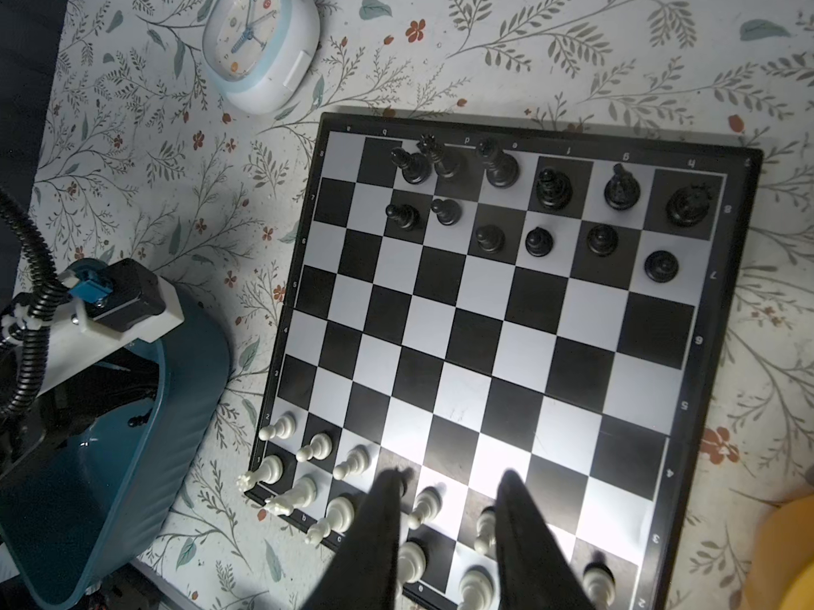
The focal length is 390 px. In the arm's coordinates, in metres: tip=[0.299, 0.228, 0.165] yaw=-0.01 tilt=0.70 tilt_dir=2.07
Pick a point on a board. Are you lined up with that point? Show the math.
Board: at (659, 364)
Going straight down, the gripper lands at: (537, 395)
Error right in the picture ≈ 0.064 m
Error up in the picture ≈ 0.019 m
Picture right, in the arm's axes = (cos(yaw), sin(yaw)) = (cos(-0.01), sin(-0.01)) = (1.000, -0.010)
Picture up, in the arm's axes = (-sin(yaw), cos(yaw)) = (0.010, 1.000)
Move = error right · picture right + error up · picture up = 0.064 · (1.000, -0.010) + 0.019 · (0.010, 1.000) = (0.064, 0.018) m
Goal = tip + move = (0.299, 0.228) + (0.064, 0.018) = (0.363, 0.246) m
Length of the move = √(0.064² + 0.018²) = 0.066 m
Lined up (within 0.02 m)? 0.066 ≥ 0.02, so no
